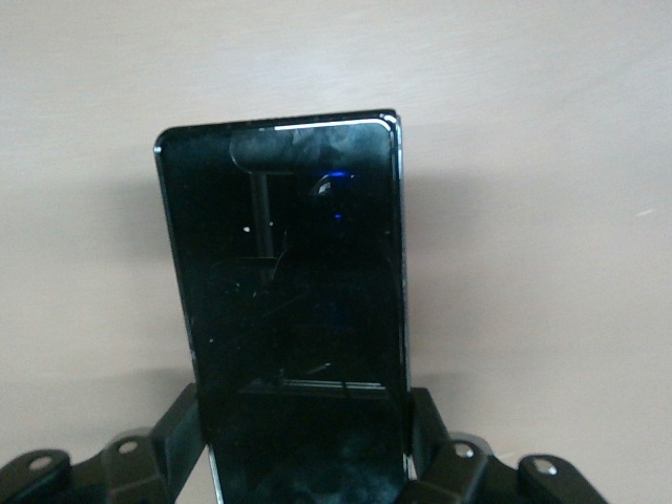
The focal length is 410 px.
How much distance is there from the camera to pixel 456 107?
0.14 metres

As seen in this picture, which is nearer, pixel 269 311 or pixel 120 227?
pixel 269 311

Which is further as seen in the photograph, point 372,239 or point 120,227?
point 120,227

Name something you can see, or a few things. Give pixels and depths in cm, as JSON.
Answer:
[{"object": "phone", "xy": [285, 285], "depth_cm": 12.3}]

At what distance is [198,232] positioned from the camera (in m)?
0.12

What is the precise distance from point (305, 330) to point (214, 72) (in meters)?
0.09

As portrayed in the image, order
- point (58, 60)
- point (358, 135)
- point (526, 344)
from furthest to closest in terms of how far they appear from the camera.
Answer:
1. point (526, 344)
2. point (58, 60)
3. point (358, 135)

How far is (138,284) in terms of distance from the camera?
0.15m

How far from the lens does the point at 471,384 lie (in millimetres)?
168

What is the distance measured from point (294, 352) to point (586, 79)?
5.42 inches

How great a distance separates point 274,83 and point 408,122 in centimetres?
4.9

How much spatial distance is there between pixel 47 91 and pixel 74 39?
2.0 cm

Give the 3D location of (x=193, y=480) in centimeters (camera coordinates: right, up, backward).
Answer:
(-6.3, -9.8, -17.4)

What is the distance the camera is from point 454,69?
14.0 cm

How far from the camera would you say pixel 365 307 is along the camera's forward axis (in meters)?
0.12

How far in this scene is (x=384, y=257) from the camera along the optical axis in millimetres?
120

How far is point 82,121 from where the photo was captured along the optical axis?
0.14 m

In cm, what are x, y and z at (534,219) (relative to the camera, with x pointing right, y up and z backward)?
(7.4, 1.3, -15.3)
